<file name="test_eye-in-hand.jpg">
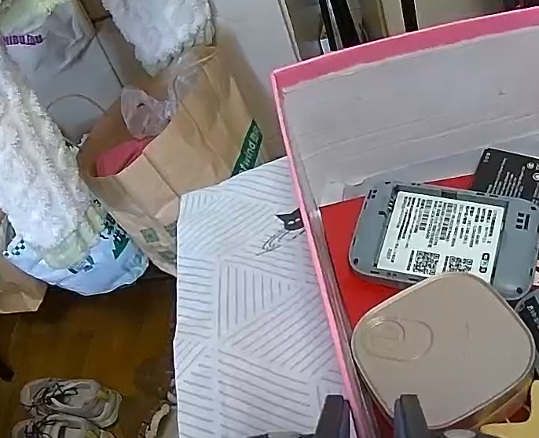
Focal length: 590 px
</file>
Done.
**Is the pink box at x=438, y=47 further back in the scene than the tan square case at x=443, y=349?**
yep

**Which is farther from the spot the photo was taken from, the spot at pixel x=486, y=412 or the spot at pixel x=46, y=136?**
the spot at pixel x=46, y=136

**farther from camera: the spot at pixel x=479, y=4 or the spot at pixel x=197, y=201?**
the spot at pixel x=479, y=4

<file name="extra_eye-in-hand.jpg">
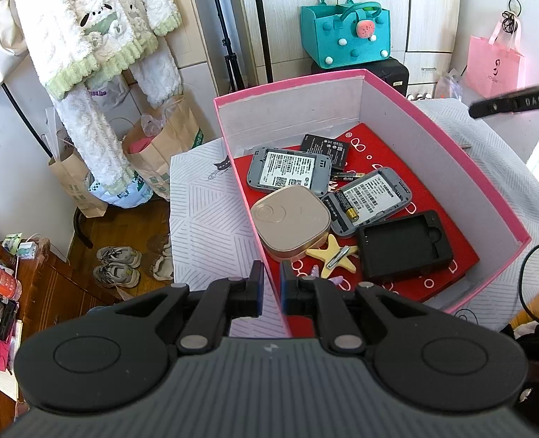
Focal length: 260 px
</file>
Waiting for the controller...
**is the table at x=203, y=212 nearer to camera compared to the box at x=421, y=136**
nope

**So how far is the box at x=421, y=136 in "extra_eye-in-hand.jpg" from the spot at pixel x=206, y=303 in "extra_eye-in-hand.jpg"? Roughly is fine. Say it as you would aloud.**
two hundred seventy-one millimetres

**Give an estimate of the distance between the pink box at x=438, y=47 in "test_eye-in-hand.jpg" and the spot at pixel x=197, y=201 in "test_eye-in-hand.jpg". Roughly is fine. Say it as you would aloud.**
one hundred ninety-six millimetres

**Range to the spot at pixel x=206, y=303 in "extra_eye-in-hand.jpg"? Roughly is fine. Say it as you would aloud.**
eighty millimetres

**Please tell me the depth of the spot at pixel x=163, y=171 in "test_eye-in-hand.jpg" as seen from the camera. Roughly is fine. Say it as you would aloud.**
eight hundred ninety-two millimetres

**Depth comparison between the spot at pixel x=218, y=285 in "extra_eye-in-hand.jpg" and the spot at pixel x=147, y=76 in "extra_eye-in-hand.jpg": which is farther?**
the spot at pixel x=147, y=76 in "extra_eye-in-hand.jpg"

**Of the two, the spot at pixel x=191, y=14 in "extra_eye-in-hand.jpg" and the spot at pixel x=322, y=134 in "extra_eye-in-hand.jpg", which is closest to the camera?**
the spot at pixel x=322, y=134 in "extra_eye-in-hand.jpg"

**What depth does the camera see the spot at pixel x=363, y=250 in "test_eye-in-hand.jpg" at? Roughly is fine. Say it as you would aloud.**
three hundred nine millimetres

